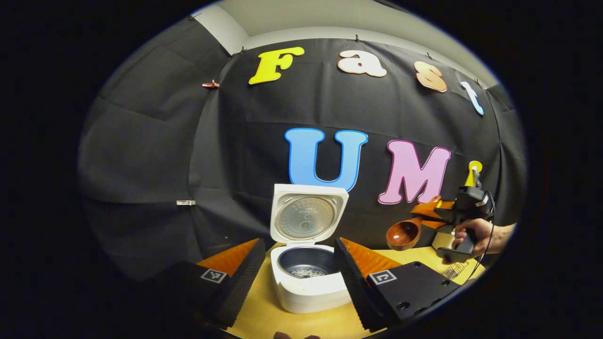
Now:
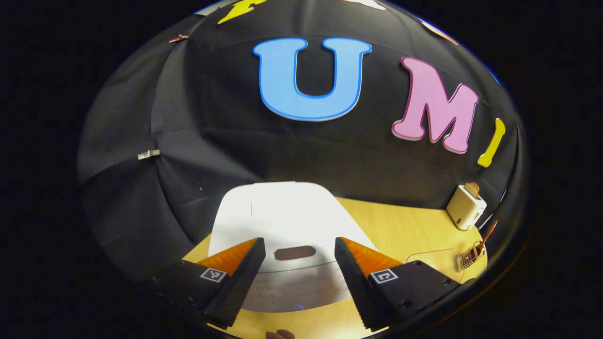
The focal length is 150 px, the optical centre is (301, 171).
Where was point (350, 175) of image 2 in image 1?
[349, 232]
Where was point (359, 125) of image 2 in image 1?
[356, 199]
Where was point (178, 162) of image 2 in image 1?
[209, 214]
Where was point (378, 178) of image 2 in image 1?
[370, 232]
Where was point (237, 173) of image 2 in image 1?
[259, 230]
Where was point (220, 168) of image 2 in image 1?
[245, 225]
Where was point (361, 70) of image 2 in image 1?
[359, 159]
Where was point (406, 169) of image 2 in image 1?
[391, 223]
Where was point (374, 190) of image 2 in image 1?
[368, 241]
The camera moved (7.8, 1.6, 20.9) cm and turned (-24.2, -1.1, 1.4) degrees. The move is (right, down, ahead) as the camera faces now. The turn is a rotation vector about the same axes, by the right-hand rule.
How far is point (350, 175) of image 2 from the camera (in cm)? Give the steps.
Same point in image 1: (349, 232)
Lens distortion: too large to triangulate
Depth by eye: about 50.1 cm
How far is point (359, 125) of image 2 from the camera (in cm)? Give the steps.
Same point in image 1: (356, 199)
Lens distortion: too large to triangulate
Depth by eye: about 37.8 cm
